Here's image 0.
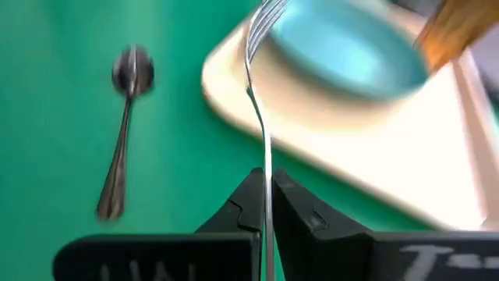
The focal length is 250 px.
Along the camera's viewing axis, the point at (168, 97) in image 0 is 0.257 meters out.
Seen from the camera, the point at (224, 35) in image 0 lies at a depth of 0.343 meters.
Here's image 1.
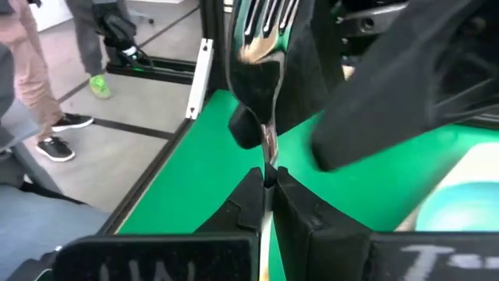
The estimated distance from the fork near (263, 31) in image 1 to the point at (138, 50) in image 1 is 0.570 meters.
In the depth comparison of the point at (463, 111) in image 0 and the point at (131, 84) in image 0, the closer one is the point at (131, 84) in image 0.
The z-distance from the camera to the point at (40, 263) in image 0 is 0.159 meters.
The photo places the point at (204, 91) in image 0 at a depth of 0.254 meters.
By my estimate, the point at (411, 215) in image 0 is 0.238 meters from the camera.
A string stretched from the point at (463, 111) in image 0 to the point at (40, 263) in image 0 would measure 0.504 meters.
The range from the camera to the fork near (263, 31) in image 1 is 0.082 meters.
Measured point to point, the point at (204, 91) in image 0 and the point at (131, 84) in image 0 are 0.069 meters apart.
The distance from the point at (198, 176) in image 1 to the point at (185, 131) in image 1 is 0.103 meters.
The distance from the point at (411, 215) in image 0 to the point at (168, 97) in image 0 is 0.262 meters.
